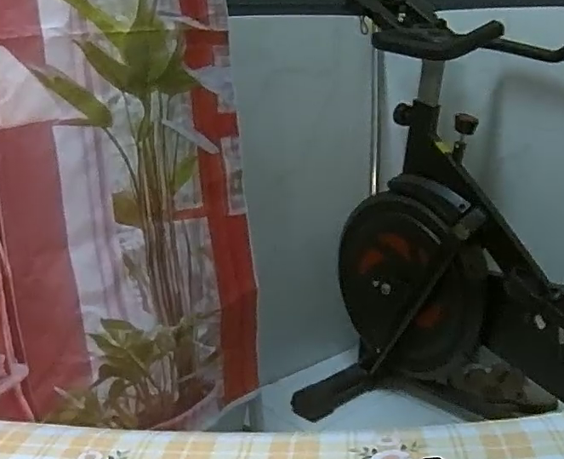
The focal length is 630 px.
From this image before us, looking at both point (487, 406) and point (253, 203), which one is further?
point (253, 203)

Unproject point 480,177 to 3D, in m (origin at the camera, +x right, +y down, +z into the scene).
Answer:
(0.528, -0.147, 1.636)

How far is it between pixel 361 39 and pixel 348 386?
971 millimetres

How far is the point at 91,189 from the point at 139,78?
0.203 meters

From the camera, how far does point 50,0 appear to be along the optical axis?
33.84 inches

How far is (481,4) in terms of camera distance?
1.620 meters

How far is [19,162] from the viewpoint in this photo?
855mm

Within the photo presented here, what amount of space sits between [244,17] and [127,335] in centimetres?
91.2

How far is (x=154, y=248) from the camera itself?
3.490ft

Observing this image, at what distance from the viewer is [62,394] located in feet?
3.117

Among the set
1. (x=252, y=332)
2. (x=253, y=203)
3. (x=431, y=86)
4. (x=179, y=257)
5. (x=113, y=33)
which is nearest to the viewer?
(x=113, y=33)

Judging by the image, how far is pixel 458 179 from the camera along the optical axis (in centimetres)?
136.7

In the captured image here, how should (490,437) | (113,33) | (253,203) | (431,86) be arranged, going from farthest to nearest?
(253,203) > (431,86) > (113,33) > (490,437)

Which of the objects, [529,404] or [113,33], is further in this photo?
[529,404]

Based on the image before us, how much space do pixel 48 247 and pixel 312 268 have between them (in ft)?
3.191

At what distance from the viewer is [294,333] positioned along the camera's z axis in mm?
1773

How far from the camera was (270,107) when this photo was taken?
1.654 metres

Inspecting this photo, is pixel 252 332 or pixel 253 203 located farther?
pixel 253 203

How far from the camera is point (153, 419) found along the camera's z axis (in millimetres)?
1091

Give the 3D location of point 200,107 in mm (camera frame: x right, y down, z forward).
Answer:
(-141, -217, 1109)

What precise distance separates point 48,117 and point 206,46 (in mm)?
344

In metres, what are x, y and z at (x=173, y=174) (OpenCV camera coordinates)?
(-0.184, -0.095, 1.080)

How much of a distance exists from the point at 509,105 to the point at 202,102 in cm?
83.2
